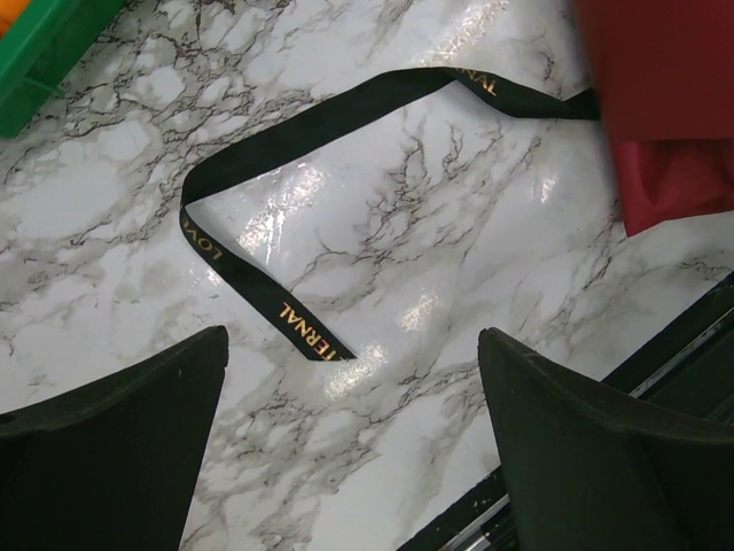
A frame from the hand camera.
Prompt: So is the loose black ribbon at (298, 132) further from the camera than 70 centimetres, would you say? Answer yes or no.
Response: No.

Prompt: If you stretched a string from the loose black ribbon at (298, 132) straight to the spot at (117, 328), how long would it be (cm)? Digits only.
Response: 18.3

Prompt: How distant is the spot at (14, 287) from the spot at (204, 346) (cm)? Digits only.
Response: 25.6

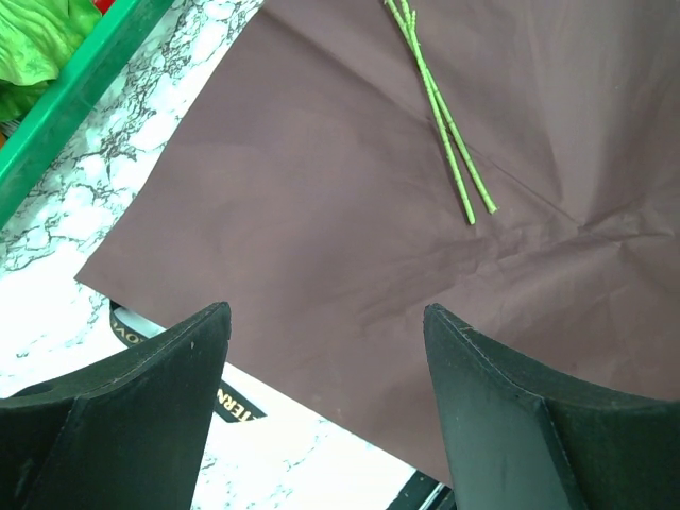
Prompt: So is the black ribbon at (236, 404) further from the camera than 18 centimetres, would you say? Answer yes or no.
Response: Yes.

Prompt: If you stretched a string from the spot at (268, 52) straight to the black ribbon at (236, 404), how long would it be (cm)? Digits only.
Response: 30.2

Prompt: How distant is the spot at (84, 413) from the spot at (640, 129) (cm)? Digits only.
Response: 49.8

